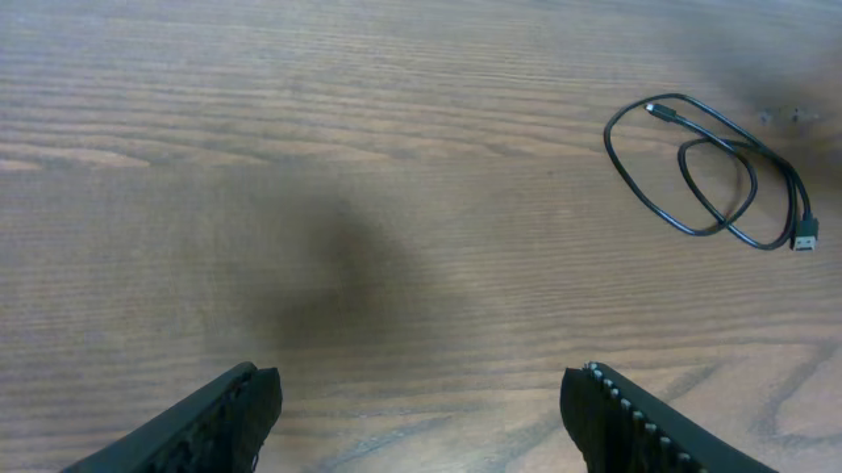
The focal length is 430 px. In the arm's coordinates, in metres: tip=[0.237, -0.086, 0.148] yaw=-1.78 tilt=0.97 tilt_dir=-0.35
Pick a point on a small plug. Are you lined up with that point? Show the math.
Small plug: at (805, 238)
Where the gripper would land if it went straight down: (362, 436)
Offset right in the image ~ 0.359 m
Offset up in the image ~ 0.155 m
Image right, in the arm's axes = (cos(yaw), sin(yaw)) = (cos(-1.78), sin(-1.78)) = (-0.208, -0.978)
Image up, in the arm's axes = (-sin(yaw), cos(yaw)) = (0.978, -0.208)
Move = offset right * image right + offset up * image up = 0.359 * (-0.208, -0.978) + 0.155 * (0.978, -0.208) = (0.077, -0.383) m
Goal = tip + move = (0.237, -0.086) + (0.077, -0.383) = (0.314, -0.469) m
Length of the move = sqrt(0.077**2 + (-0.383)**2) = 0.391 m
Lined up (within 0.02 m)? 0.391 >= 0.02, so no
